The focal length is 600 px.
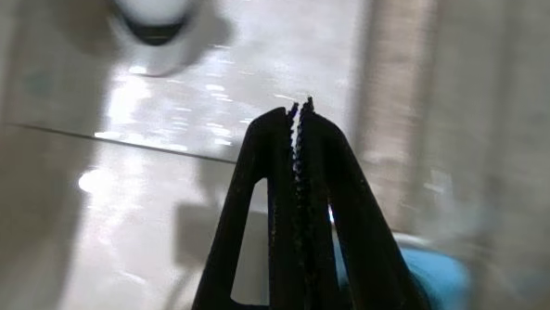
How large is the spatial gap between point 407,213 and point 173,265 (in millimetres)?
208

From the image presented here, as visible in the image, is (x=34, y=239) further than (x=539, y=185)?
No

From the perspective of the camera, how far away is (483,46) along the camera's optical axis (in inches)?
22.81

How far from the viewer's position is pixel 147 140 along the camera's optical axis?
1.724 ft

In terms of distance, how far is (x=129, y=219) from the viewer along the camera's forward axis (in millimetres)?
517

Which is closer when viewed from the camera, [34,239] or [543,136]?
[34,239]

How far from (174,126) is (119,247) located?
0.384 feet

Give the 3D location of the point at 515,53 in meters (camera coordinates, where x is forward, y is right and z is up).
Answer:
(0.588, 0.228, 0.097)

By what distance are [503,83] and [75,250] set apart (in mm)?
424

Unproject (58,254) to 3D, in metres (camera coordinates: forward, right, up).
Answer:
(0.502, -0.187, -0.086)

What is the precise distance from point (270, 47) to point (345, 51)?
7.2cm

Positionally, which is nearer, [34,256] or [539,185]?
[34,256]

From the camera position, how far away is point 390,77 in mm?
530

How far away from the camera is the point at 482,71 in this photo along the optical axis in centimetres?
57.7

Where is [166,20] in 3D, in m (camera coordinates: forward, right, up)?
(0.364, -0.067, 0.082)

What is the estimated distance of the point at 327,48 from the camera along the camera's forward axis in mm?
567

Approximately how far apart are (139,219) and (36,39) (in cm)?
18.3

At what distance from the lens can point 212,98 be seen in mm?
541

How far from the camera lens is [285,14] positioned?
0.56 metres

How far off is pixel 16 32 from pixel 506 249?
0.49 m

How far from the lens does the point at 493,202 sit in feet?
1.88
